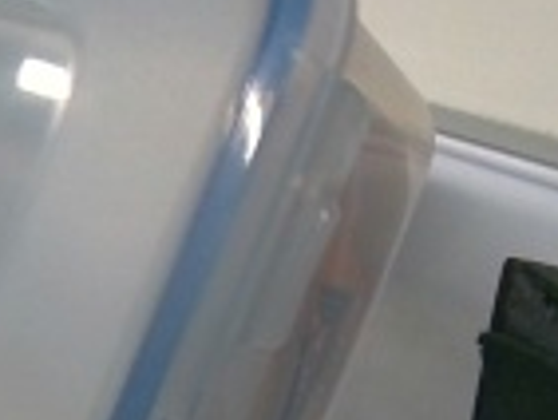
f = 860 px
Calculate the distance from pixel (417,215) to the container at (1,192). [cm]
Somewhere around 10.6 centimeters.
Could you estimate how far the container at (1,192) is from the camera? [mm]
Roughly 120 millimeters from the viewpoint.
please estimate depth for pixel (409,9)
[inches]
It's roughly 8.9 inches from the lens.
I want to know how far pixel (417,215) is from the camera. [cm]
20.1 centimeters, roughly.
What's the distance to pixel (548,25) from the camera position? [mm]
213 millimeters, roughly.
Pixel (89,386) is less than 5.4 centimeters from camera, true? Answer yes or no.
no
